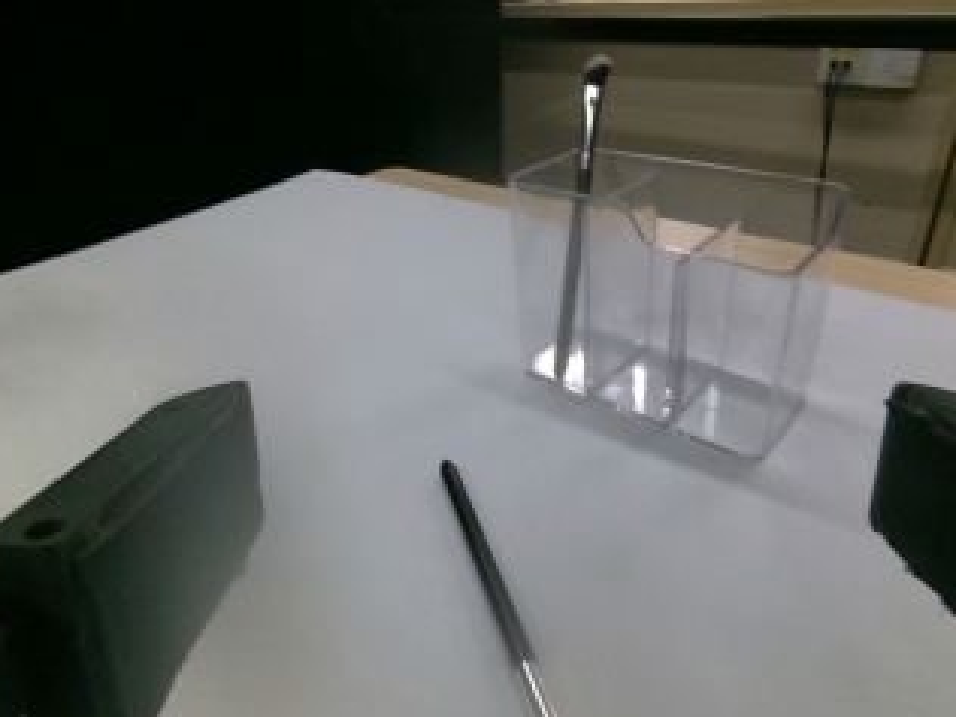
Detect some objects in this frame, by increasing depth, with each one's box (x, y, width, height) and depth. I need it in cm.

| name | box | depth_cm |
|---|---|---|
| clear plastic organizer | [511, 151, 339, 306] | 25.3 |
| black makeup brush | [554, 54, 60, 327] | 30.7 |
| white power outlet | [817, 48, 106, 40] | 120.0 |

